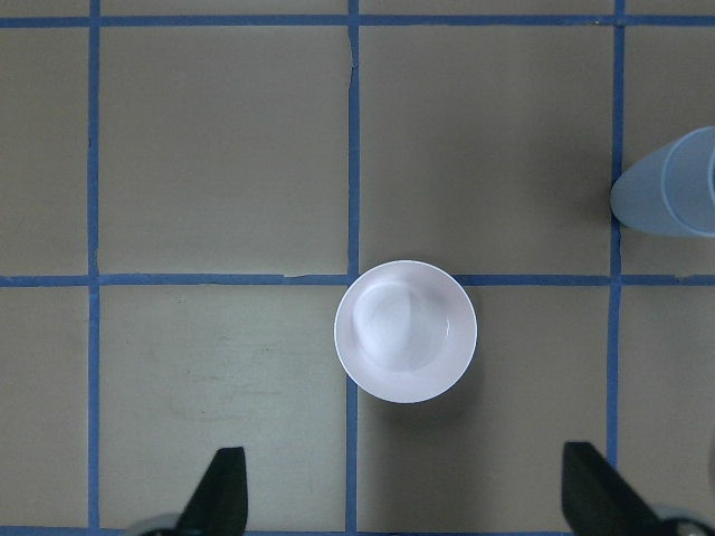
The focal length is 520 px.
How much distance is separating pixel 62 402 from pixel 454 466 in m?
0.37

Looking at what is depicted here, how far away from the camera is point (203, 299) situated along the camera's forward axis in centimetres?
48.0

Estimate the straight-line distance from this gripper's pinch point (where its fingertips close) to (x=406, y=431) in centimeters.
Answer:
33.3

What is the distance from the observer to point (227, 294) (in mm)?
479

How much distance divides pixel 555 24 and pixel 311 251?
0.31 metres

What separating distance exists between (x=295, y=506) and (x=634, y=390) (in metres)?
0.33

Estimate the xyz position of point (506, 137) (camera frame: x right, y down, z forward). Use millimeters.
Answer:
(134, -121, 475)

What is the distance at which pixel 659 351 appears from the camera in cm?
47.6

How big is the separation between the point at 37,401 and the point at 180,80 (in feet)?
1.07

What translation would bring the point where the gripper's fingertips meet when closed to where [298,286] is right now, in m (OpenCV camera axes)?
(-0.069, -0.042, 0.318)

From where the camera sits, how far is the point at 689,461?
476 mm

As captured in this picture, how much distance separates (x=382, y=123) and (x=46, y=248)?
33.2 cm

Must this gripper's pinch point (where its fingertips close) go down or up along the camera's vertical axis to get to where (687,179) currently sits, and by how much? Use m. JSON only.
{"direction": "up", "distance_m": 0.120}

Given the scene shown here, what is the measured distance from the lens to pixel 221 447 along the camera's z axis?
0.48m

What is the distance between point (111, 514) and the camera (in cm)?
48.3

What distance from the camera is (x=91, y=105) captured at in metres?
0.48

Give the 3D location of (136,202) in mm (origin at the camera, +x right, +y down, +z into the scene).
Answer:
(-207, -62, 479)

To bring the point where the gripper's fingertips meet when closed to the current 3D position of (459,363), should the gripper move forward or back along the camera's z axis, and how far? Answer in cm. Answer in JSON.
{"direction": "forward", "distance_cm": 28.0}

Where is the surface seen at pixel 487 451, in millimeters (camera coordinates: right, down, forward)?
(117, 168, 479)

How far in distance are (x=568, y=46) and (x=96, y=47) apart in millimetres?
434

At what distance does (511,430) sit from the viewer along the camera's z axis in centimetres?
47.8

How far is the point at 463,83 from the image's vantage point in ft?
1.56
